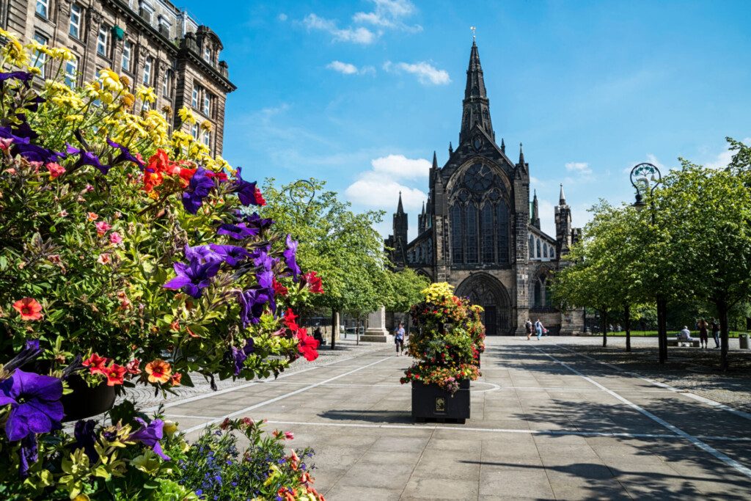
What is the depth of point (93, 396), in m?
2.36
